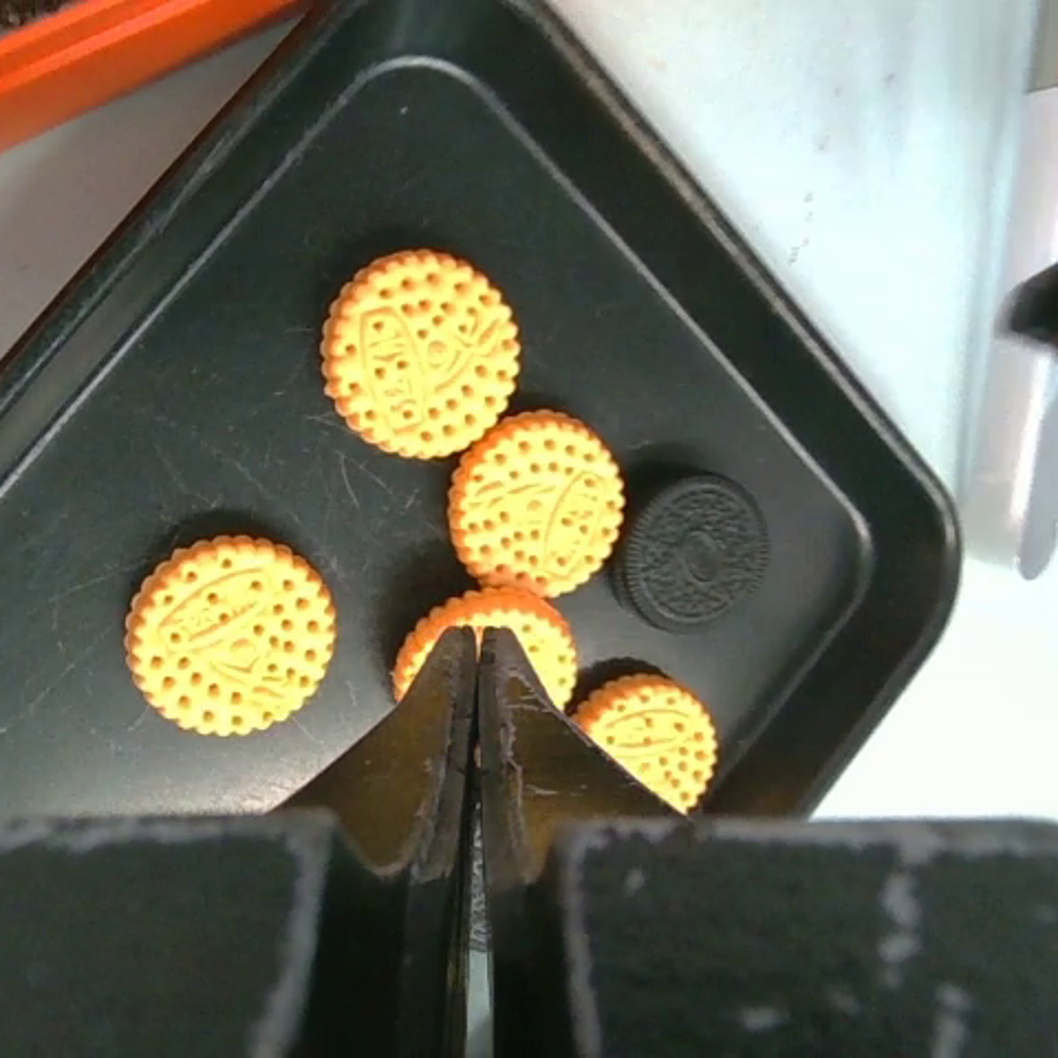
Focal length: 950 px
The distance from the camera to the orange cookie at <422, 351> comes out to 224 mm.
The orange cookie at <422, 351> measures 48 mm across.
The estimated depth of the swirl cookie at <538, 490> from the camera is 242 mm.
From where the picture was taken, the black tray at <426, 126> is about 225 mm away.
